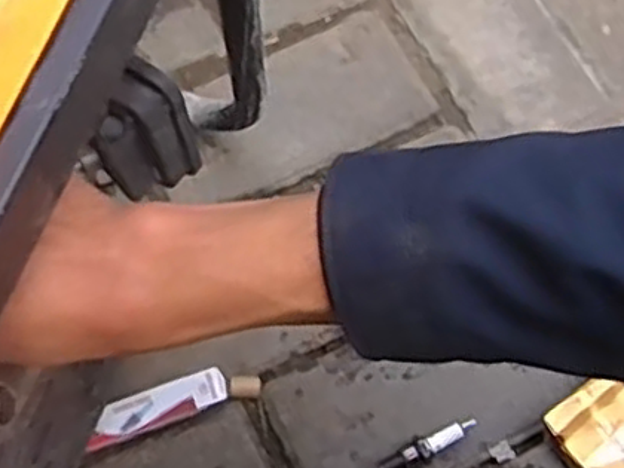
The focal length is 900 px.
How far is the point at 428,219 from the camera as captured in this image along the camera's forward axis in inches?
12.42

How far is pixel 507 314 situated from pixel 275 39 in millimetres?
506

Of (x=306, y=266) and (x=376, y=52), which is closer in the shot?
(x=306, y=266)

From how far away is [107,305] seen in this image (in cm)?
35.2

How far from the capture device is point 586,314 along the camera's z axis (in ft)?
1.001

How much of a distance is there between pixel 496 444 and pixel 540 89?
0.295 meters

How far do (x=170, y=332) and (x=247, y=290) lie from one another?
35mm

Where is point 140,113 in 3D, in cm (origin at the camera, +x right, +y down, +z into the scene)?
(-8.6, -6.1, 45.8)

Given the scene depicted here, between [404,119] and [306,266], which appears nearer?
[306,266]

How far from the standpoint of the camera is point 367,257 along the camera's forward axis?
32.4 centimetres

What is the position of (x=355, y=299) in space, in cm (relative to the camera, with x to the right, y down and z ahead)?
(1.6, 2.4, 32.9)

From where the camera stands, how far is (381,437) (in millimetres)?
658

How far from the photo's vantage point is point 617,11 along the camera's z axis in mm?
991

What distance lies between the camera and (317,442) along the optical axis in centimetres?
65.5

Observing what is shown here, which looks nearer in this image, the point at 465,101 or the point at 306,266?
the point at 306,266

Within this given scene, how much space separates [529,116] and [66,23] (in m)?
0.497

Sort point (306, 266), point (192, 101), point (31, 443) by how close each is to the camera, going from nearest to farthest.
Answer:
point (306, 266) → point (31, 443) → point (192, 101)

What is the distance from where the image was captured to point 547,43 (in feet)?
2.509

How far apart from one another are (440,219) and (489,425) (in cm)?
38.8

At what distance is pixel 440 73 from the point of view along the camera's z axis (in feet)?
2.502

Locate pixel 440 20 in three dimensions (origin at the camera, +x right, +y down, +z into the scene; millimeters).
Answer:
(113, -187, 780)

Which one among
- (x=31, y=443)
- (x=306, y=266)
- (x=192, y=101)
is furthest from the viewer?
(x=192, y=101)

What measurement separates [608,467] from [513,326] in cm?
36.7
